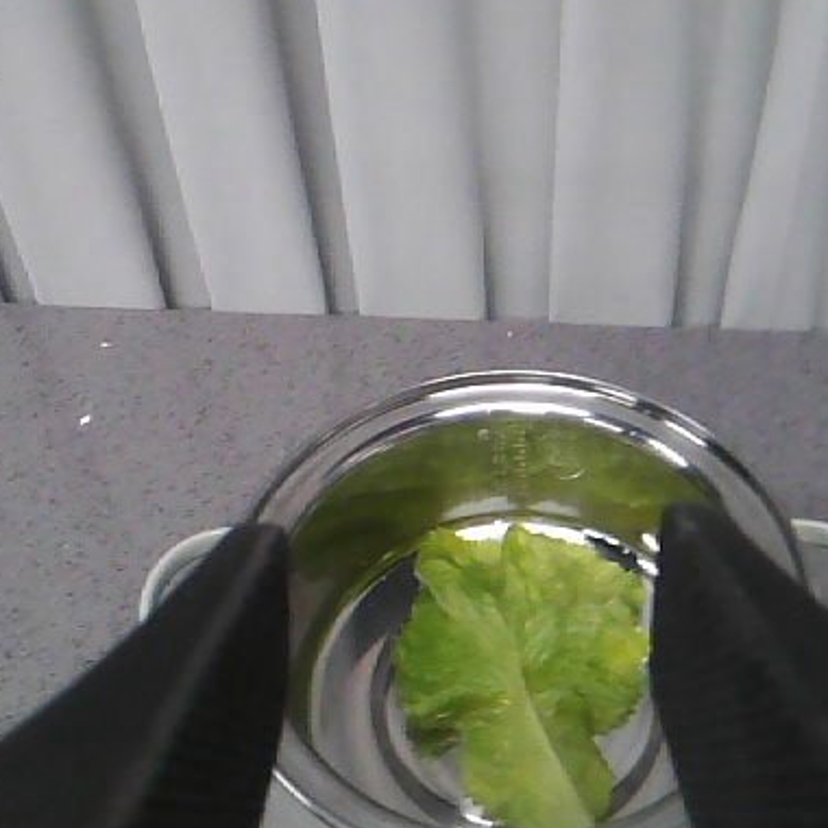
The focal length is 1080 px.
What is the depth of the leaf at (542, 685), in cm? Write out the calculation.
Actual size ≈ 10.4 cm
Edges: (397, 641), (630, 712)
Apparent size = √((630 - 397)² + (712 - 641)²) = 244 px
Depth = focal length × actual size / apparent size = 1080 × 10.4 / 244 = 46.0 cm
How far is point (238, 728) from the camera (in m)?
0.096
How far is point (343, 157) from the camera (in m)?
0.698
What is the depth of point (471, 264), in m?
0.759
